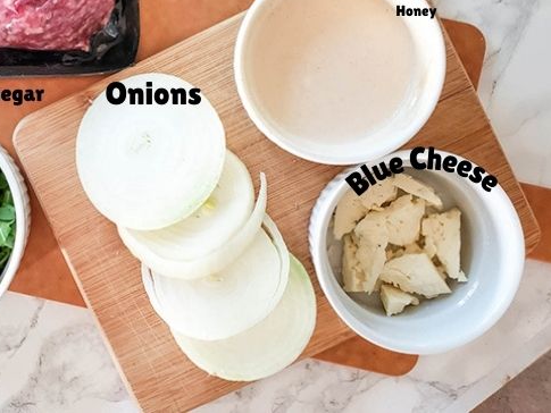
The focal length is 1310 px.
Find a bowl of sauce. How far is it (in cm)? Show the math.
Location: (339, 61)
Opposite edges: (241, 30), (439, 95)
Apparent span = √((439 - 241)² + (95 - 30)²) = 208 px
Actual span ≈ 10.3 cm
Distance from the camera = focal length · actual span / apparent span = 1310 · 10.3 / 208 = 64.9 cm
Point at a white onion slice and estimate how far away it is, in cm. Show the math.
Location: (149, 157)
Opposite edges: (82, 185), (222, 125)
Apparent span = √((222 - 82)² + (185 - 125)²) = 152 px
Actual span ≈ 7.6 cm
Distance from the camera = focal length · actual span / apparent span = 1310 · 7.6 / 152 = 65.5 cm
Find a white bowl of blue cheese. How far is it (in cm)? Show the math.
Location: (416, 258)
Opposite edges: (309, 239), (520, 274)
Apparent span = √((520 - 309)² + (274 - 239)²) = 214 px
Actual span ≈ 10.6 cm
Distance from the camera = focal length · actual span / apparent span = 1310 · 10.6 / 214 = 64.9 cm
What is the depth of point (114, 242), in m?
0.67
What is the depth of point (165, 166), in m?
0.65
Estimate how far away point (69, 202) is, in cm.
67.3
